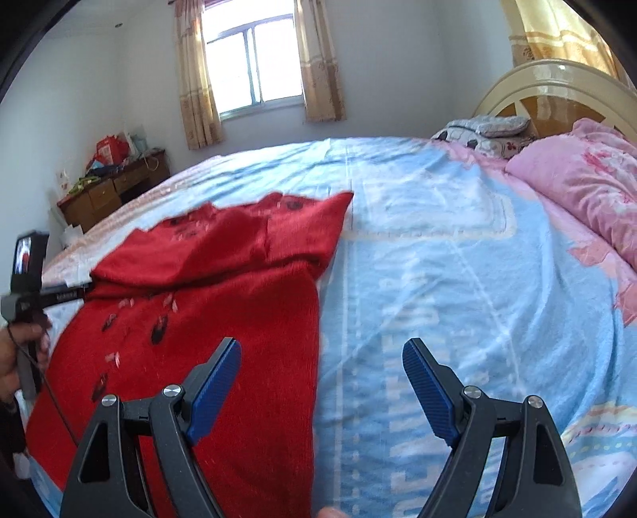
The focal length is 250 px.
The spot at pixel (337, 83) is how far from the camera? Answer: 153.4 cm
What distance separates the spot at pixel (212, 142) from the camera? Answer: 186.5 cm
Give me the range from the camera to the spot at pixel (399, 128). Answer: 175.0 cm
